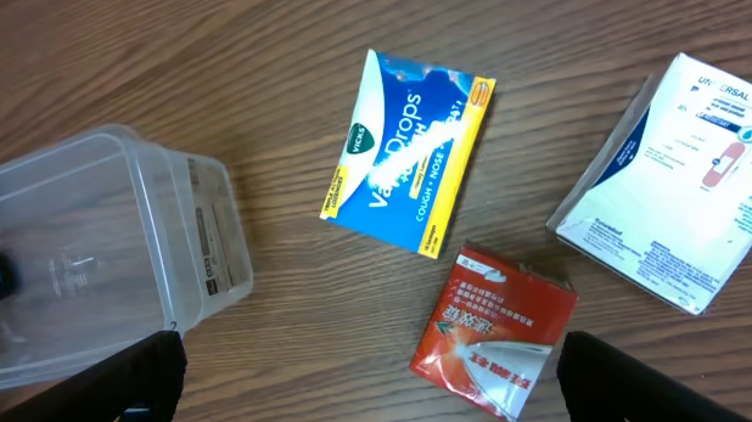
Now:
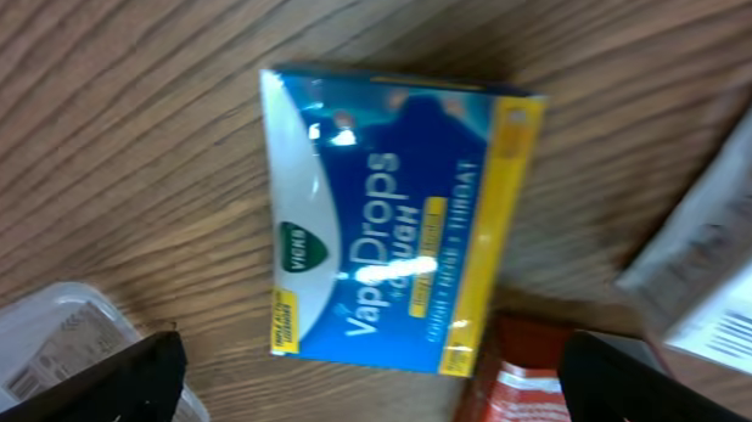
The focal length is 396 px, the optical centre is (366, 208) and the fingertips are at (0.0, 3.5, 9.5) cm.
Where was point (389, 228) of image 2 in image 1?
[409, 135]
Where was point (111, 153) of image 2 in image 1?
[270, 96]
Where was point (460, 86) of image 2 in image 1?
[458, 70]
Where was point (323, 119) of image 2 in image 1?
[390, 74]
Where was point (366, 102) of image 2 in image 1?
[413, 69]
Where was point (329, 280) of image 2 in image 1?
[370, 162]
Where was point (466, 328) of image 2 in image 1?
[440, 214]
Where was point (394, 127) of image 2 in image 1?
[423, 82]
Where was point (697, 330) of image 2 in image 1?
[575, 224]
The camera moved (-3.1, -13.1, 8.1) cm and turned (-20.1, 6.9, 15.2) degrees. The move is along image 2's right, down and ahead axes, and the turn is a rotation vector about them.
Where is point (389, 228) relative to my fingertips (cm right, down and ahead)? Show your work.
In image 1: (409, 135)
Lens distortion: small
With the camera's turn undone = (409, 135) rotated by (20.1, -6.9, -15.2) degrees = (320, -27)
Shift in y = -27 - 228 = -255 px
Pixels from centre = -27 - 208 = -235 px
Depth = (focal length · move down - pixels from centre · move ahead) / shift = (396 · (-13.1) - (-235) · 8.1) / (-255) = (-5187.6 - (-1903.5)) / (-255) = -3284.1 / (-255) = 12.9 cm
Right of the camera = (x - centre x) · depth / focal length = (389 - 366) · 12.9 / 396 = 0.7 cm
Down from the camera = (y - centre y) · depth / focal length = (228 - 208) · 12.9 / 396 = 0.7 cm
From the fingertips = (right, down, depth) - fingertips = (0.7, 0.7, 12.9) - (0.0, 3.5, 9.5) = (0.7, -2.8, 3.4) cm
If I closed now, would that point be between the fingertips? no
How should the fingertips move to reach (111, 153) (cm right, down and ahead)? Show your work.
In image 1: (270, 96)
Lens distortion: small
With the camera's turn undone = (270, 96) rotated by (20.1, -6.9, -15.2) degrees = (142, -41)
Shift in y = -41 - 153 = -194 px
Pixels from centre = -41 - 208 = -249 px
Depth = (focal length · move down - pixels from centre · move ahead) / shift = (396 · (-13.1) - (-249) · 8.1) / (-194) = (-5187.6 - (-2016.9)) / (-194) = -3170.7 / (-194) = 16.3 cm
Right of the camera = (x - centre x) · depth / focal length = (111 - 366) · 16.3 / 396 = -10.5 cm
Down from the camera = (y - centre y) · depth / focal length = (153 - 208) · 16.3 / 396 = -2.3 cm
From the fingertips = (right, down, depth) - fingertips = (-10.5, -2.3, 16.3) - (0.0, 3.5, 9.5) = (-10.5, -5.8, 6.8) cm
If I closed now, would that point be between the fingertips? no
